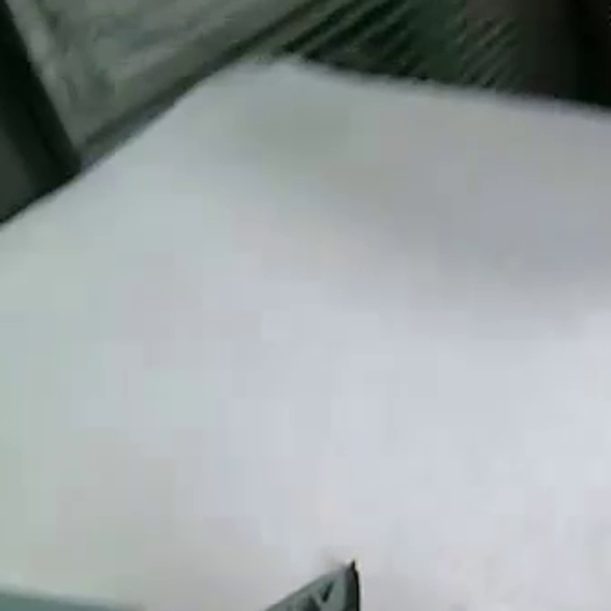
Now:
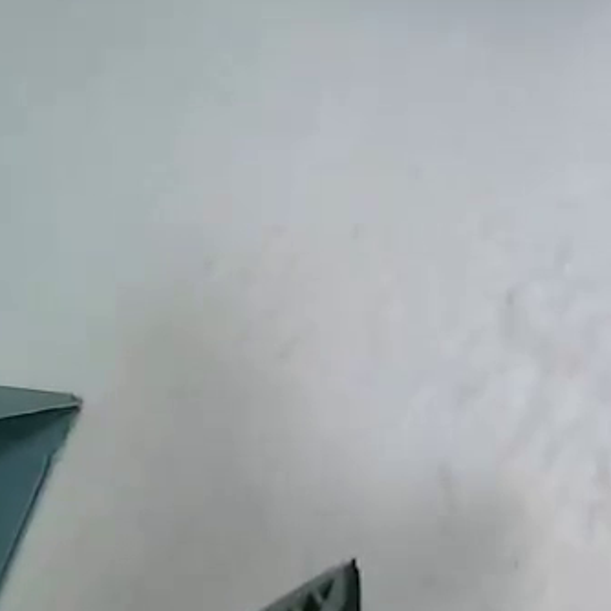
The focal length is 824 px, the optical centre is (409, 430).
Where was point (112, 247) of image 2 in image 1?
[174, 489]
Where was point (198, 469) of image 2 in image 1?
out of view
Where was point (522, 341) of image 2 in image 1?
[496, 575]
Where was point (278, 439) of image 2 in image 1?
out of view
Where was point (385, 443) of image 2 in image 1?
out of view
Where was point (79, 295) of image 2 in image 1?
[145, 526]
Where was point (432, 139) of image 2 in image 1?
[429, 417]
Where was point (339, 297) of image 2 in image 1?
[353, 535]
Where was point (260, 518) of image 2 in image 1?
out of view
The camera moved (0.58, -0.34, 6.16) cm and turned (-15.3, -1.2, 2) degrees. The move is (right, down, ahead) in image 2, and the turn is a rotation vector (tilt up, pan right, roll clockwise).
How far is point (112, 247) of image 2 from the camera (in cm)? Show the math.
Same point in image 1: (174, 489)
Lens distortion: small
With the camera's turn undone = (174, 489) rotated by (15.3, 1.2, -2) degrees = (188, 275)
Parallax in x = 188 - 112 = 76 px
Pixels from centre = 188 - 409 = -221 px
Depth = (focal length * move right - pixels from centre * move ahead) / parallax = (824 * 0.58 - (-221) * 6.16) / 76 = (477.92 - (-1361.36)) / 76 = 1839.28 / 76 = 24.2 cm
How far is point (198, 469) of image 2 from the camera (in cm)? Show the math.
Same point in image 1: out of view, so can't triangulate
Depth: about 21.2 cm
